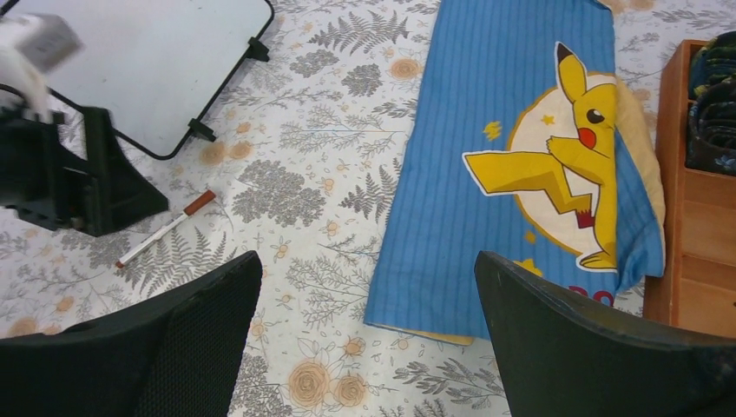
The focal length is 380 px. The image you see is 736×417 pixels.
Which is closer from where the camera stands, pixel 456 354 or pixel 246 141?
pixel 456 354

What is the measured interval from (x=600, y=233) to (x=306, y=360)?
12.01 inches

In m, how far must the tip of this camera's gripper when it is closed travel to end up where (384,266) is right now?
0.236

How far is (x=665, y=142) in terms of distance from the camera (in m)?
0.379

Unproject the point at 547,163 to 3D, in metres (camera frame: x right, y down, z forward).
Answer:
(0.192, -0.054, 0.409)

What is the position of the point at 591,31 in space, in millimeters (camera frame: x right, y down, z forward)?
(279, -230, 471)

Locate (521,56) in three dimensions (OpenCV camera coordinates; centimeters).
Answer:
(19.0, -20.0, 47.5)

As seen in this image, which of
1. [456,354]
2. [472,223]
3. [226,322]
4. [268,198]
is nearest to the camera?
[226,322]

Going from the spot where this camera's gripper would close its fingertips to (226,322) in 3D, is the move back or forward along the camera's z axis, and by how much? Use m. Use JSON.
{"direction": "back", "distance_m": 0.037}

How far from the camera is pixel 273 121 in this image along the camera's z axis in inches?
20.38

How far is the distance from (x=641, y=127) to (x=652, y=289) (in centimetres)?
17.3

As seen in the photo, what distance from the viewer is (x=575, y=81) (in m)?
0.440

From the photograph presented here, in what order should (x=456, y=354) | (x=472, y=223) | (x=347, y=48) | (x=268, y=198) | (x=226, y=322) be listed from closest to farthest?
(x=226, y=322), (x=456, y=354), (x=472, y=223), (x=268, y=198), (x=347, y=48)

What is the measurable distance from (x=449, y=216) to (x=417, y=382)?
16.6 centimetres

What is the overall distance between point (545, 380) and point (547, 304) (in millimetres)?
19

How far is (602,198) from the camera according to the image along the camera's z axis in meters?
0.366

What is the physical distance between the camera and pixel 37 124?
260mm

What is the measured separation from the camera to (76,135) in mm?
502

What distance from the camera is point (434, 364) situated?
1.132 feet

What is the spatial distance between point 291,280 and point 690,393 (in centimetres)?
38.1

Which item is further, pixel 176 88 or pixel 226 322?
pixel 176 88

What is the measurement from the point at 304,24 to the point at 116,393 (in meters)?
0.638

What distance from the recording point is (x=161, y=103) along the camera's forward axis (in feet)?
1.575

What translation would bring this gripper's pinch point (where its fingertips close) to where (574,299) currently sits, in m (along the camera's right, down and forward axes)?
(0.053, 0.004, -0.053)

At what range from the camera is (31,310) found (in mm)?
446

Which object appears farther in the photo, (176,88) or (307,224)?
(176,88)

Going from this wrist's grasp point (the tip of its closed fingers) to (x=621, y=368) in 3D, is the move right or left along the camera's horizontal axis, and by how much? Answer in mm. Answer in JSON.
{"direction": "right", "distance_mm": 43}
